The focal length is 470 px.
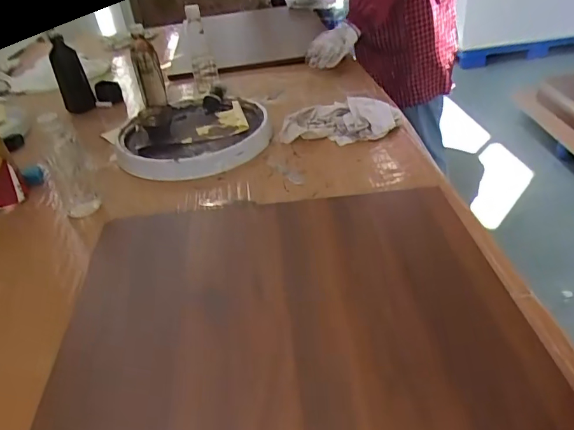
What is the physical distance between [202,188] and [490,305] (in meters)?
0.499

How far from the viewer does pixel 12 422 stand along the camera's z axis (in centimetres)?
45.3

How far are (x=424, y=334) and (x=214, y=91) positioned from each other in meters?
0.728

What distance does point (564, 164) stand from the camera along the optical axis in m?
2.433

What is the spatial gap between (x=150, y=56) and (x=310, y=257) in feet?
2.393

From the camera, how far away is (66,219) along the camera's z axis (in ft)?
2.570

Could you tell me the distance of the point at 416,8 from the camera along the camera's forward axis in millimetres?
1527

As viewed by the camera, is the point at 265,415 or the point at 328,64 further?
the point at 328,64

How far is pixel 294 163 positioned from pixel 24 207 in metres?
0.483

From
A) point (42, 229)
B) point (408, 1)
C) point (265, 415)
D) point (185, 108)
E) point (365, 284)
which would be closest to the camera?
point (265, 415)

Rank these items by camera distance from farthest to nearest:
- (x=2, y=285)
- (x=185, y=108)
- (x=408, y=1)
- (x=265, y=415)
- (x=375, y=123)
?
(x=408, y=1), (x=185, y=108), (x=375, y=123), (x=2, y=285), (x=265, y=415)

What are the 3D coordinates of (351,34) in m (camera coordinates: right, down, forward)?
(0.178, -0.499, 1.298)

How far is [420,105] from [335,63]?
0.513m

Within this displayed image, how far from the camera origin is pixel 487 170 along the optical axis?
104.28 inches

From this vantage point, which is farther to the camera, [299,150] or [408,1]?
[408,1]

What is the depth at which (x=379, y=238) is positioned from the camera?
2.126ft

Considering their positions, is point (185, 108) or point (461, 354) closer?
point (461, 354)

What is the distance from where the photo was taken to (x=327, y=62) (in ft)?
4.229

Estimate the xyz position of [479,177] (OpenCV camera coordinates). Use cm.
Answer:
(106.3, -20.5, 259.9)

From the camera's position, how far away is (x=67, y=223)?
77.7cm

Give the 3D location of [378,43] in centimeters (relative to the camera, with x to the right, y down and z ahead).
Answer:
(31.0, -57.8, 158.6)

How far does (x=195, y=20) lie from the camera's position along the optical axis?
1.144 meters

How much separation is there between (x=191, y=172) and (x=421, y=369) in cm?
51.5
